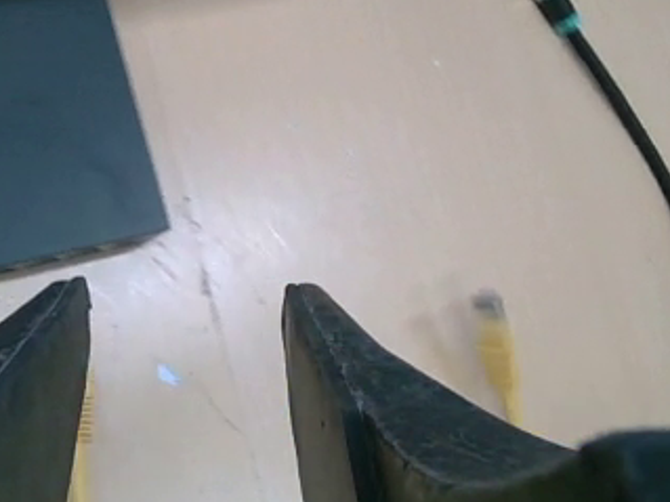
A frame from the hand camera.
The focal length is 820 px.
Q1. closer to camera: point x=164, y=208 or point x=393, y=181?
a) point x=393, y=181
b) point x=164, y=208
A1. b

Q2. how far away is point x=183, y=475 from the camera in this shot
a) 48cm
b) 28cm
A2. b

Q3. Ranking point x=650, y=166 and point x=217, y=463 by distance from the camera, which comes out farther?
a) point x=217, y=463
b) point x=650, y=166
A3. b

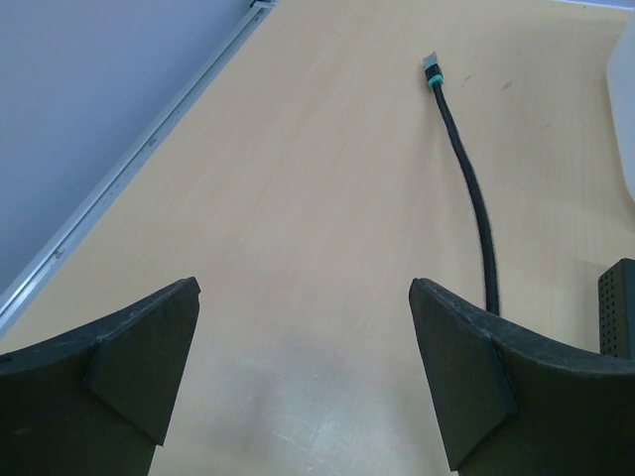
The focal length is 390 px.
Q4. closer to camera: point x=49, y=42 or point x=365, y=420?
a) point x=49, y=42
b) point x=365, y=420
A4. b

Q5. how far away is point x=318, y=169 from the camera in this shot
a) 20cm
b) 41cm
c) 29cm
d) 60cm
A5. c

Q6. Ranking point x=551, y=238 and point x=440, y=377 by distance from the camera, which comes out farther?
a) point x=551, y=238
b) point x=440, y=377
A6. a

